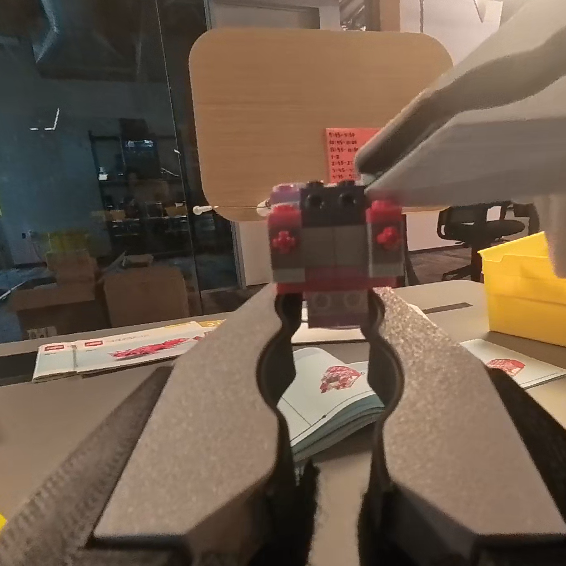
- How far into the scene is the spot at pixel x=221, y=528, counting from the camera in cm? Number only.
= 6.3
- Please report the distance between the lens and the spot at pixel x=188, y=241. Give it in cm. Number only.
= 466.4
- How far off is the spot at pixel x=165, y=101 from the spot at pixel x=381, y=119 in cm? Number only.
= 458.4
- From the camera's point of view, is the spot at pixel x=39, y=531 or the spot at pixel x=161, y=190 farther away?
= spot at pixel x=161, y=190
